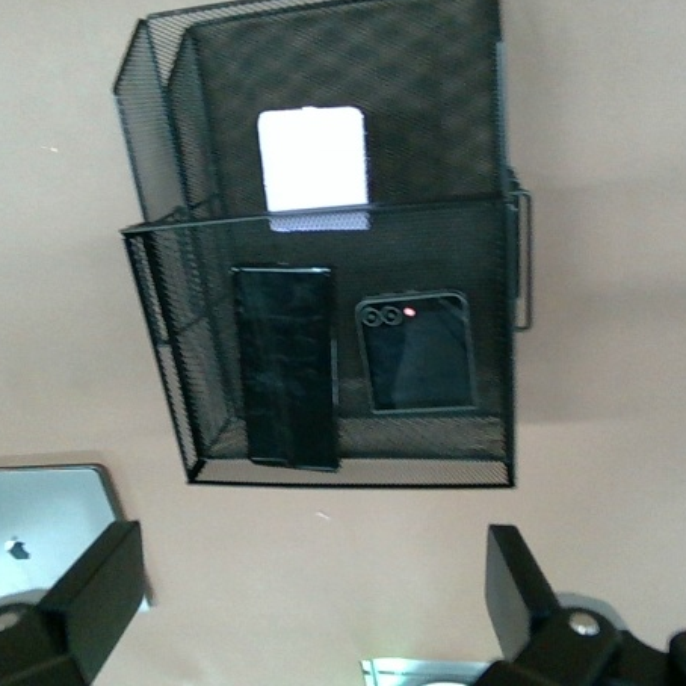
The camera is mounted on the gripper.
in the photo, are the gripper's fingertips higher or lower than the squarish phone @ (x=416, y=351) lower
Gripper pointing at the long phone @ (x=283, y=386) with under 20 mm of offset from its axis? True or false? false
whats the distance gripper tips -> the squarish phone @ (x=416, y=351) 232 mm
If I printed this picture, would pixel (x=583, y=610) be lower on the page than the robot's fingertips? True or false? true
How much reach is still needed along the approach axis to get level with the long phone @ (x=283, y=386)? 253 mm
